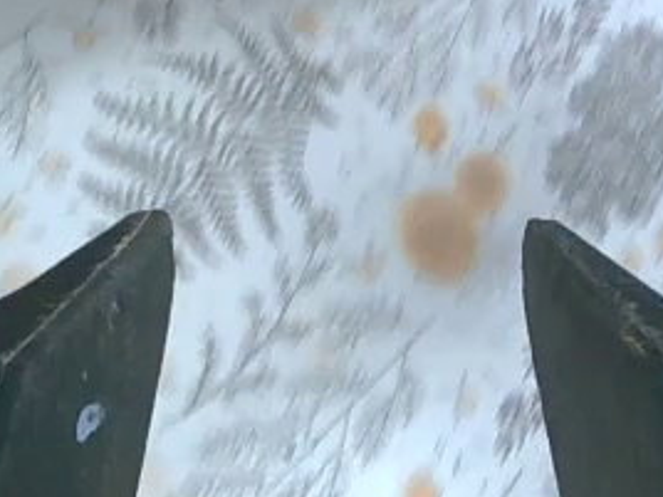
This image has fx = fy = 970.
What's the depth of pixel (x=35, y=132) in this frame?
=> Its depth is about 15.5 in.
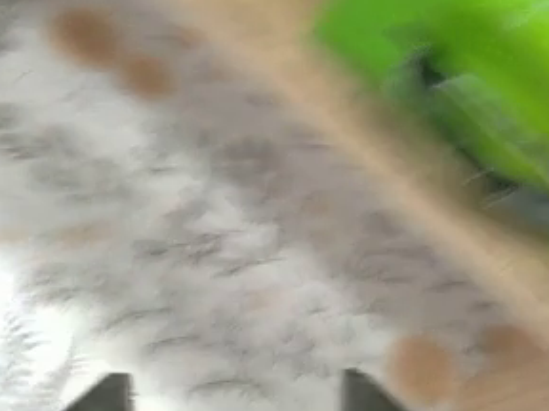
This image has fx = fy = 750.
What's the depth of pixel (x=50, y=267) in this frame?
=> Its depth is about 14.4 in.
